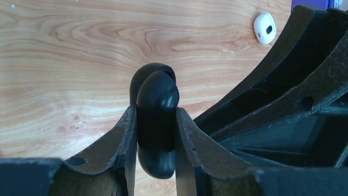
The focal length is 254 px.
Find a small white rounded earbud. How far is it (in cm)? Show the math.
Pixel: (263, 28)
Edge pixels: (260, 13), (269, 43)
Size in the image = √((269 - 260)² + (43 - 13)²) = 31 px
True size ≈ 5.7 cm
Depth = focal length · true size / size in the image = 254 · 5.7 / 31 = 46.7 cm
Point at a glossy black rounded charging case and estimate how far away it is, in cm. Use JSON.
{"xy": [158, 116], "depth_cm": 13.1}
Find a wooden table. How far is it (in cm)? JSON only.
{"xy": [41, 57], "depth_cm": 25.6}
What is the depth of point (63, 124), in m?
0.272
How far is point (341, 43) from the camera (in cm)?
11.7
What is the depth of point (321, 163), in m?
0.130
